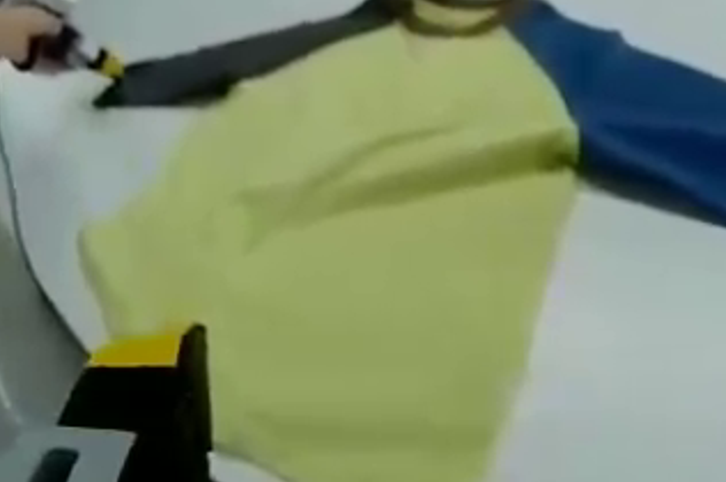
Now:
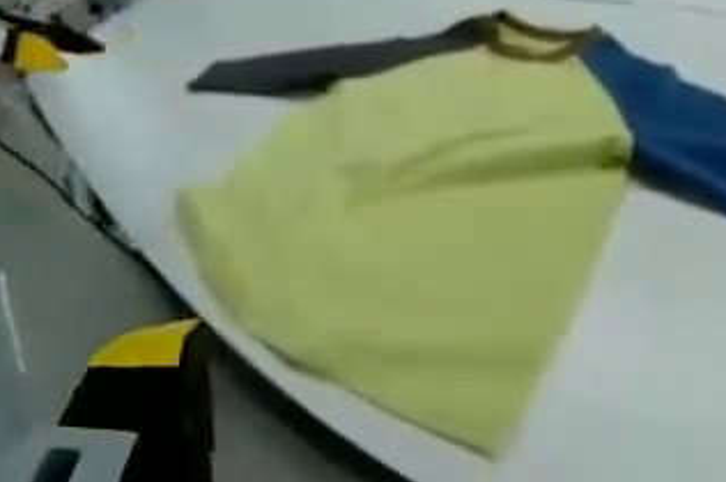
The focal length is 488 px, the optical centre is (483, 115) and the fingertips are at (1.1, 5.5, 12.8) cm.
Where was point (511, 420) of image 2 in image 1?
out of view
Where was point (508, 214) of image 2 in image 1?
[434, 239]
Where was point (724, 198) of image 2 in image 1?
[691, 196]
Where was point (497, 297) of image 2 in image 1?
[429, 348]
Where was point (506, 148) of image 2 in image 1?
[431, 151]
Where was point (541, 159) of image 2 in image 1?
[472, 163]
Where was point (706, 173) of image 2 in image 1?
[667, 165]
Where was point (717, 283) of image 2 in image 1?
[692, 298]
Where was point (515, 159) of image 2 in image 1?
[443, 165]
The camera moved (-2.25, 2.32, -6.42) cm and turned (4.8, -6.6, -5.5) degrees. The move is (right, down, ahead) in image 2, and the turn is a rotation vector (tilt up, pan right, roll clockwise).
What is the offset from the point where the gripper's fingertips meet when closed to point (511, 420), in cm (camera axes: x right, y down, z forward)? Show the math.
Same point in image 1: out of view, so can't triangulate
Estimated depth ≈ 21.3 cm
Right of the camera ≈ 1.4 cm
Down from the camera ≈ 15.5 cm
Offset = (right, down, depth) - fingertips = (1.4, 15.5, 21.3) - (1.1, 5.5, 12.8) = (0.3, 10.0, 8.5) cm
Between the fingers? no
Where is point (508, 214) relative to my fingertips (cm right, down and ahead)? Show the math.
Same point in image 1: (434, 239)
Lens distortion: small
Without the rotation = (434, 239) rotated by (-4.8, 6.6, 5.5) degrees = (476, 280)
Shift in y = 280 - 214 = 66 px
Pixels from centre = 280 - 115 = 165 px
Depth = (focal length · move down - pixels from centre · move ahead) / shift = (488 · 2.32 - 165 · (-6.42)) / 66 = (1132.16 - (-1059.3)) / 66 = 2191.46 / 66 = 33.2 cm
Right of the camera = (x - centre x) · depth / focal length = (508 - 483) · 33.2 / 488 = 1.7 cm
Down from the camera = (y - centre y) · depth / focal length = (214 - 115) · 33.2 / 488 = 6.7 cm
Offset = (right, down, depth) - fingertips = (1.7, 6.7, 33.2) - (1.1, 5.5, 12.8) = (0.6, 1.2, 20.4) cm
Between the fingers? no
